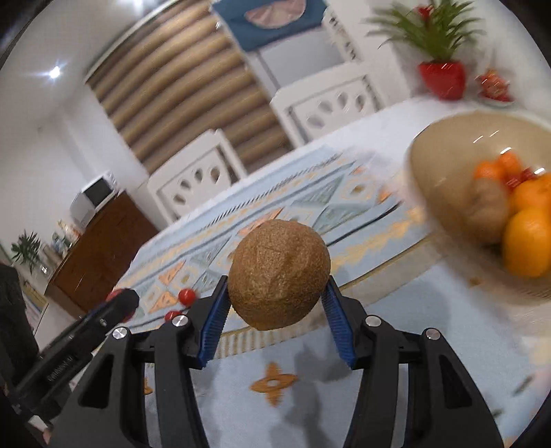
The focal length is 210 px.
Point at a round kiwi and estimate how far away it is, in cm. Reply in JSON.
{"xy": [278, 276], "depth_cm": 9.3}
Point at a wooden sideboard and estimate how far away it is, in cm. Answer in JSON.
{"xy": [104, 252], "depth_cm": 115.0}
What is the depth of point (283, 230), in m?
0.106
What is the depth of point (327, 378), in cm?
12.7
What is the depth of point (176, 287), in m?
0.322
